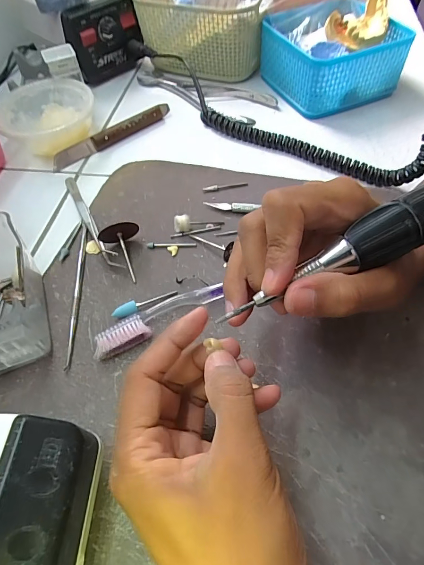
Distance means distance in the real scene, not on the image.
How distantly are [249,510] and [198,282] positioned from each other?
173 millimetres

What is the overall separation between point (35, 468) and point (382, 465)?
181 mm

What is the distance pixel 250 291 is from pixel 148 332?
0.09 metres

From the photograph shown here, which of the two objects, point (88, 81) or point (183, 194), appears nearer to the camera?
point (183, 194)

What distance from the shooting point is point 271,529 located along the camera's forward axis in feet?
0.41

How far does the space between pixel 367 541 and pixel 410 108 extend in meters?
0.42

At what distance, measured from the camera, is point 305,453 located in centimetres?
20.9

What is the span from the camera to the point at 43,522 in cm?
15.1

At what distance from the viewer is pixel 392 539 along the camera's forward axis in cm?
18.3

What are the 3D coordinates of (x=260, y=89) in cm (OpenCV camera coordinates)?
(5.9, -23.5, 43.3)

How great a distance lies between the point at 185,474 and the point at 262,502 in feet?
0.11

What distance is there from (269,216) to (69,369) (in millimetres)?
174

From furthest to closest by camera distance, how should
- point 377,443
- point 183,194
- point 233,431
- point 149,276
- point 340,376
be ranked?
point 183,194 > point 149,276 > point 340,376 > point 377,443 > point 233,431

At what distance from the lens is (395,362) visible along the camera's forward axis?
236 millimetres

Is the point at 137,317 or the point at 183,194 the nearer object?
the point at 137,317

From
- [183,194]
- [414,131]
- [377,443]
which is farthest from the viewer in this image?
[414,131]

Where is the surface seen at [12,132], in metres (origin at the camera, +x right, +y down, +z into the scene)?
(-0.196, -0.147, 0.353)

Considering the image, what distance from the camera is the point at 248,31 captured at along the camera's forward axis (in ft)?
1.35

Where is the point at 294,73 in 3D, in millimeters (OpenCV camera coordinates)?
(91, -230, 391)

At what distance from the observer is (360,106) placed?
41.3 centimetres

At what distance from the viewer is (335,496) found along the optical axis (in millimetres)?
196

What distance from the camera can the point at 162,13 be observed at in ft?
1.39

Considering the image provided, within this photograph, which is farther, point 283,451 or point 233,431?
point 283,451
